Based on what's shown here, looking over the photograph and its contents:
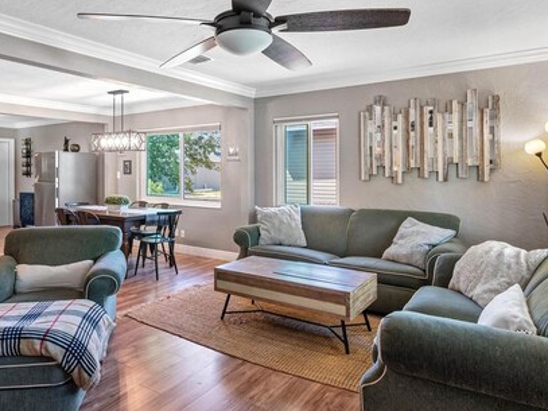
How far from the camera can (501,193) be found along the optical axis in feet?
14.1

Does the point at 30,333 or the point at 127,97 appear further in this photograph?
the point at 127,97

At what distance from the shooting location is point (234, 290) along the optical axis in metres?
3.31

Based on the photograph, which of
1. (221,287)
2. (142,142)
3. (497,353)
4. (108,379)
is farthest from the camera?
(142,142)

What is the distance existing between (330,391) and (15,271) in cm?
234

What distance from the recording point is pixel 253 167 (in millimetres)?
5803

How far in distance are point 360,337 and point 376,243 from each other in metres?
1.33

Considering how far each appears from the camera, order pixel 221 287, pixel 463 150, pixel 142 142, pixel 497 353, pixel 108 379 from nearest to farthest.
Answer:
pixel 497 353, pixel 108 379, pixel 221 287, pixel 463 150, pixel 142 142

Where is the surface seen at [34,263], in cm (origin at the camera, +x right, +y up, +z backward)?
(-186, -45, -300)

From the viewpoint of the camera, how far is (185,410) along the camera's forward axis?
2.27m

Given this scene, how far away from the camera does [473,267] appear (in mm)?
2928

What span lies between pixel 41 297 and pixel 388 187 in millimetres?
3732

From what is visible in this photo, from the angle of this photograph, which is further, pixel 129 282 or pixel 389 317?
pixel 129 282

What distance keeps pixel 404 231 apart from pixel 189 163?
3714mm

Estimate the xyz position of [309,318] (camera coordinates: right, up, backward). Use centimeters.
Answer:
(29, -99, -369)

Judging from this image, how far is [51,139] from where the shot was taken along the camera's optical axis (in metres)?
8.28

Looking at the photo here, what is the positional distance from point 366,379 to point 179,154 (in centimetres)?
530

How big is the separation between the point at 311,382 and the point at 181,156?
4742 mm

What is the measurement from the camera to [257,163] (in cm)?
581

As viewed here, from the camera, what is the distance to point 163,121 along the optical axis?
6569 mm

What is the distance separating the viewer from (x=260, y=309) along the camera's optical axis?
150 inches

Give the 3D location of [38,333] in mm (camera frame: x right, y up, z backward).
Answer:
(-1168, -632, -1936)

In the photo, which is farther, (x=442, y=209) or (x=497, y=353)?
(x=442, y=209)
